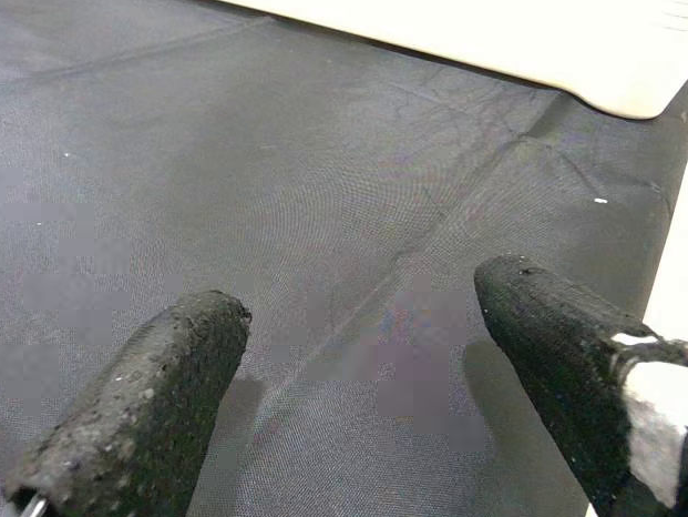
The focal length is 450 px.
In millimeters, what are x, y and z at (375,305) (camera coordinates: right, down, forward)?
(10, 16, 153)

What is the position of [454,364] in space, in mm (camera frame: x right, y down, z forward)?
(34, 33, 140)

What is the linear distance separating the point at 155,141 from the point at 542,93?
0.224 m

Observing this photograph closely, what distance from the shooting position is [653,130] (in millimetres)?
254

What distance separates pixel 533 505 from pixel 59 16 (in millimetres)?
369

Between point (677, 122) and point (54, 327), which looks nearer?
point (54, 327)

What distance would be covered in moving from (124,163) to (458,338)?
157mm

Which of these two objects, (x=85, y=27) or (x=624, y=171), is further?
(x=85, y=27)

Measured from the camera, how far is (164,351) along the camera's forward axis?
71 mm

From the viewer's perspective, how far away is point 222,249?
0.166 metres

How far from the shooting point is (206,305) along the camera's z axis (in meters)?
0.086

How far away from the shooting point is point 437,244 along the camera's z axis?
175 millimetres

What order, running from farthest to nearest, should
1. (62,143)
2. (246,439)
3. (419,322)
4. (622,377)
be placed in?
(62,143), (419,322), (246,439), (622,377)

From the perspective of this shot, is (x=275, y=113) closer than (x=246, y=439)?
No

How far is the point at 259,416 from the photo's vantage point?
0.409 feet

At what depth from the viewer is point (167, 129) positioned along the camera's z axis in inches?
8.51

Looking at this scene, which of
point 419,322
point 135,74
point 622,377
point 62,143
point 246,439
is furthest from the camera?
point 135,74

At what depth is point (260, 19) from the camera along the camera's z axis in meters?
0.320

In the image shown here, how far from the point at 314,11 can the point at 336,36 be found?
3.5 cm

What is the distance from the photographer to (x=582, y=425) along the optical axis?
0.070 meters

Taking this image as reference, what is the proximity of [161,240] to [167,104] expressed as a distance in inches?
3.93

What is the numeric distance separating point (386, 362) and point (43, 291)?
11.4 centimetres

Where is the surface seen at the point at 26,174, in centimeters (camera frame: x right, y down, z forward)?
(-13.2, -3.5, 18.6)
